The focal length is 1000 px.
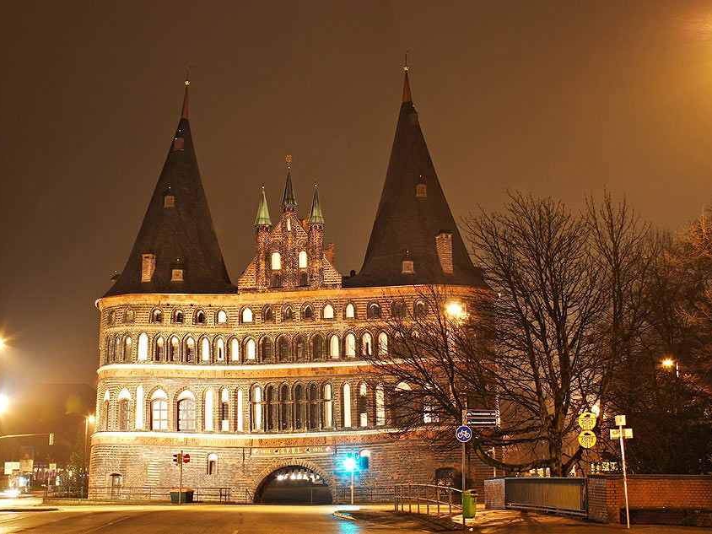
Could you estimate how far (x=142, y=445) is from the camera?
65681mm

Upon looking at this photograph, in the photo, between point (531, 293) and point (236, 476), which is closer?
point (531, 293)

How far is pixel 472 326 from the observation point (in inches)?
1502

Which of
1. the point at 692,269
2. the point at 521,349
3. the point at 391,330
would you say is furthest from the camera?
the point at 391,330

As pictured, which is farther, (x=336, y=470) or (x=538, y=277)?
(x=336, y=470)

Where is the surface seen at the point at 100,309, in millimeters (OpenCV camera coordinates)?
(-18026, 2980, 70561)

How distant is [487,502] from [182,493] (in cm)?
2356

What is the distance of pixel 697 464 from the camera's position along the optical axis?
104 feet

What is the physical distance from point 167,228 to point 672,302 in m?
38.1

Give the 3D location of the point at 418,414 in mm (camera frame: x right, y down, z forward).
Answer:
(2538, 5964, 40540)

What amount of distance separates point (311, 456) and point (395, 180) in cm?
2040

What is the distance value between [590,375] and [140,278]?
40119 millimetres

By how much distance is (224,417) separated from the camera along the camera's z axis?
222 ft

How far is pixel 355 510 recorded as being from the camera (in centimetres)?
4082

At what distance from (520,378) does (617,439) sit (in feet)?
14.9

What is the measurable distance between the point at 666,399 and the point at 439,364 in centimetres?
928

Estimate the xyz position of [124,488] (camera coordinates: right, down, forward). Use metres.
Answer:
(-14.86, 14.23, 64.11)

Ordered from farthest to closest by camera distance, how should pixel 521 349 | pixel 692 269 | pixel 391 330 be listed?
pixel 391 330 → pixel 692 269 → pixel 521 349

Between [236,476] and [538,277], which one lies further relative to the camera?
[236,476]

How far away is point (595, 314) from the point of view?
37.9 metres

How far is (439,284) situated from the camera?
63989 millimetres

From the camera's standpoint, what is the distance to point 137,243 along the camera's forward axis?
236 ft

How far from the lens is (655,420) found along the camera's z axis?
106 feet
